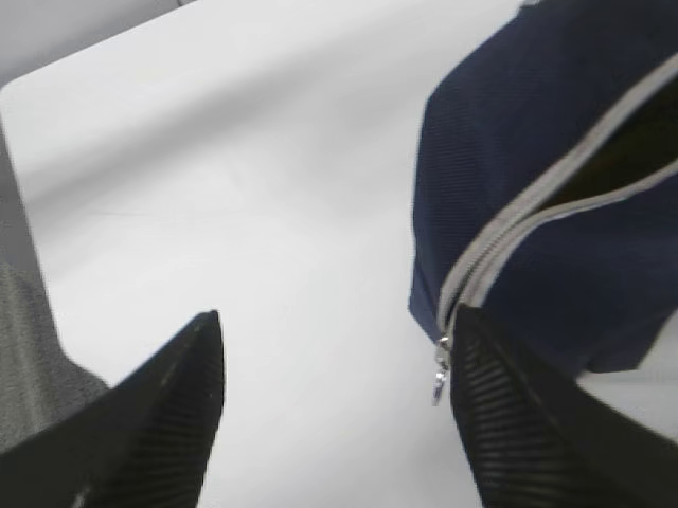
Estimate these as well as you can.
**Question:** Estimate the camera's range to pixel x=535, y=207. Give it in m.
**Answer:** 0.171 m

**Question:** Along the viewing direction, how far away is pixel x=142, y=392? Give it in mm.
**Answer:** 83 mm

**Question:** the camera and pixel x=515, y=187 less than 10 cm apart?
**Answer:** nope

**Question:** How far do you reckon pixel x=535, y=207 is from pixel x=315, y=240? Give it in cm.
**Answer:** 25.6 cm

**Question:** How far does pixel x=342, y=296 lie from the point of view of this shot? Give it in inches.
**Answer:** 14.8 in

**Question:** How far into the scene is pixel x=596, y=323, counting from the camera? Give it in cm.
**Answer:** 19.0 cm

